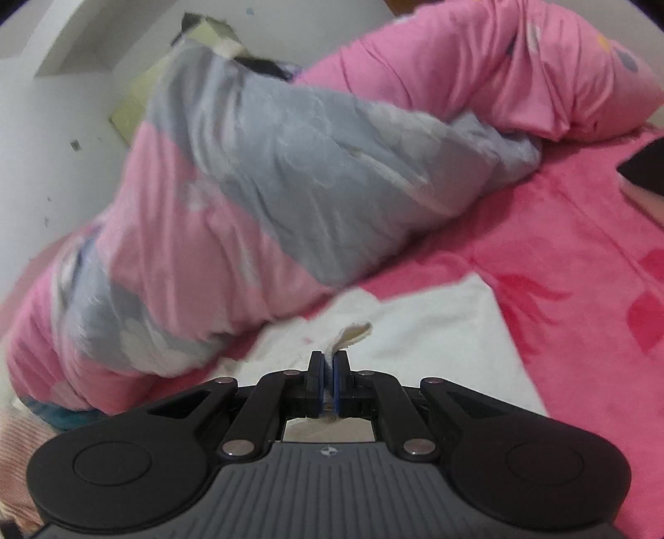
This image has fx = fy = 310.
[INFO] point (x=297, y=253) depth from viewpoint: 13.7 inches.
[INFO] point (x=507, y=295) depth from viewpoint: 9.5 inches.
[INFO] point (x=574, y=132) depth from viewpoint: 11.3 inches.
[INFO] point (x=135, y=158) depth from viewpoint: 12.3 inches.
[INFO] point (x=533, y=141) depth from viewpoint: 12.7 inches.
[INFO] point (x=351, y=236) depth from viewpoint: 12.8 inches.
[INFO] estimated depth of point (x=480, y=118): 13.3 inches.
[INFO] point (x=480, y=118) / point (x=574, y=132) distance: 5.7 inches.
